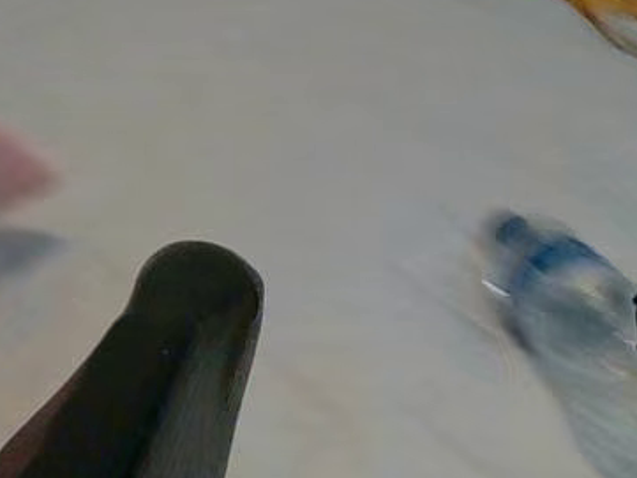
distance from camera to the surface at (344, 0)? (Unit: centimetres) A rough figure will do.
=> Estimated at 86 centimetres.
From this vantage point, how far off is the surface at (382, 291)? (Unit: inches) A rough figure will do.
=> About 16 inches.
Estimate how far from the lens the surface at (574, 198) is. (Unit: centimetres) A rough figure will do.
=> 52 centimetres, roughly.
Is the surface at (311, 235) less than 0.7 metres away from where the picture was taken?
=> yes
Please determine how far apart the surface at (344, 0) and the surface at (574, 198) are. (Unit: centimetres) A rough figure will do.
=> I get 46 centimetres.
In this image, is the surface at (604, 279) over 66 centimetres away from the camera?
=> no
